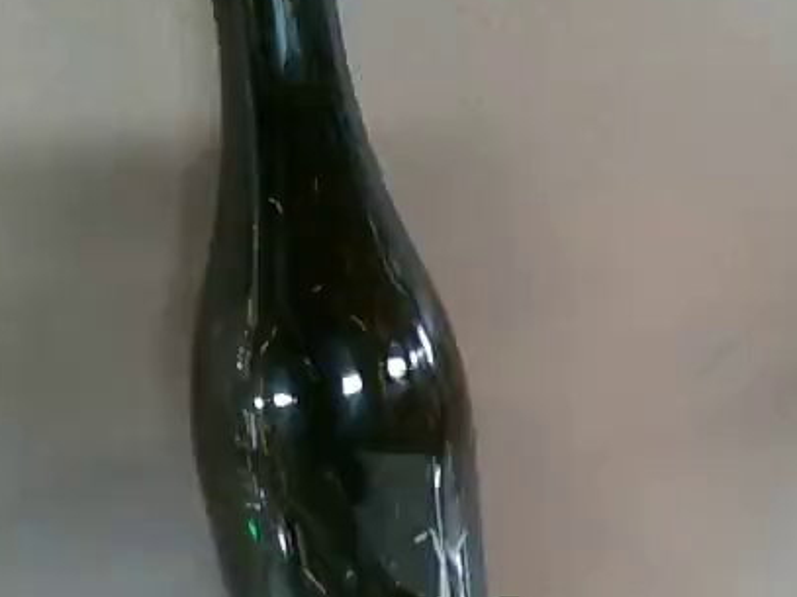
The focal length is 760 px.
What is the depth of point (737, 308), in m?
0.340
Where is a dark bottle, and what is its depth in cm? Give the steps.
Position in the image: (333, 431)
Endpoints: (198, 321), (430, 282)
Size in pixels = √((430 - 198)² + (321 - 282)²) = 235 px
True size ≈ 6.6 cm
Depth = focal length · true size / size in pixels = 760 · 6.6 / 235 = 21.3 cm
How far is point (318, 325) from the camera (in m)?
0.205
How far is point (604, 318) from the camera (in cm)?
31.3
